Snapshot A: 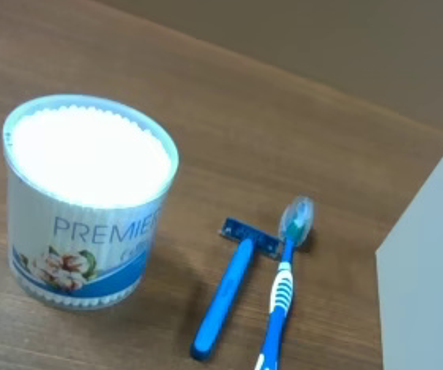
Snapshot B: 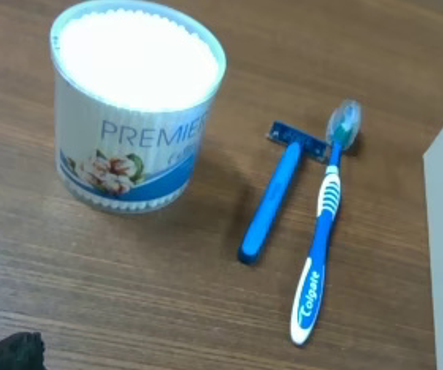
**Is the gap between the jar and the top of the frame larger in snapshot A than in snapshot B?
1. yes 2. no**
1. yes

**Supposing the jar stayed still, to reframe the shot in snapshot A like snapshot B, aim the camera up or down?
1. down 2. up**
1. down

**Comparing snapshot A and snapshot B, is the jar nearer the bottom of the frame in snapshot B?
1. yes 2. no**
2. no

